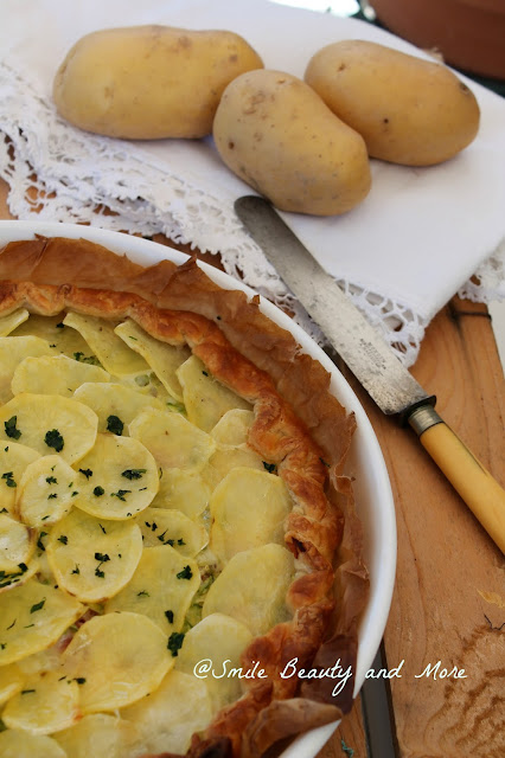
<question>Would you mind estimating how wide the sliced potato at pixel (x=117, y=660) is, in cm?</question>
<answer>3.7 cm</answer>
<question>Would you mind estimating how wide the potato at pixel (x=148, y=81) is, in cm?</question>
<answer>6.5 cm</answer>
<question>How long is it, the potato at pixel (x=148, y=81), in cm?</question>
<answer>12.2 cm</answer>
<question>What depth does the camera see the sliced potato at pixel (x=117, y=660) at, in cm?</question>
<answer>39.8 cm</answer>
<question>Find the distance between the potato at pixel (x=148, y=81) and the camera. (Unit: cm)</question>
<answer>60.1 cm</answer>
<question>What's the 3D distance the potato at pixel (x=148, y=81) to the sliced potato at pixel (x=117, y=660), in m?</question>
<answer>0.343 m</answer>
